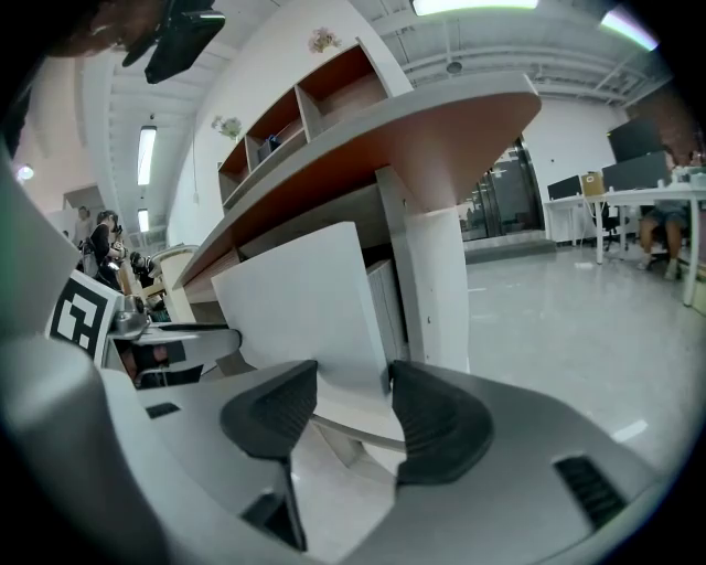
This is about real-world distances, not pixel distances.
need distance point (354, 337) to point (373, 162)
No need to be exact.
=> 0.09 meters
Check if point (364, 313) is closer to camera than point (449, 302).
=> Yes
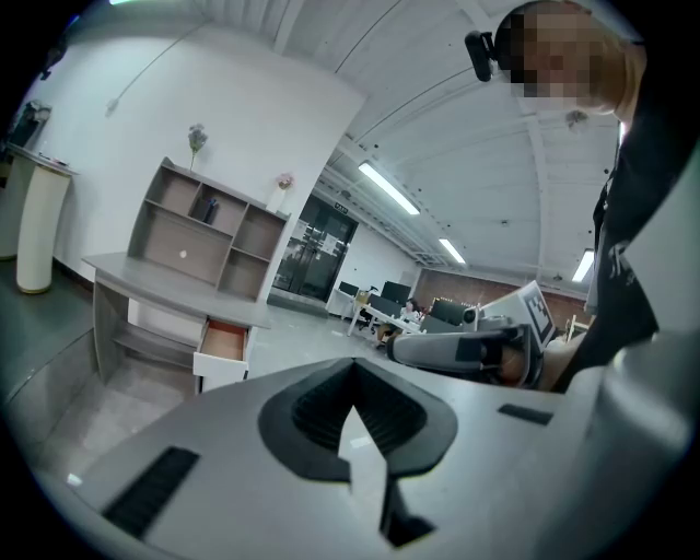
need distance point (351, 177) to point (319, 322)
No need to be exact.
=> 2.56 meters
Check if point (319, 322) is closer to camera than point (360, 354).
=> No
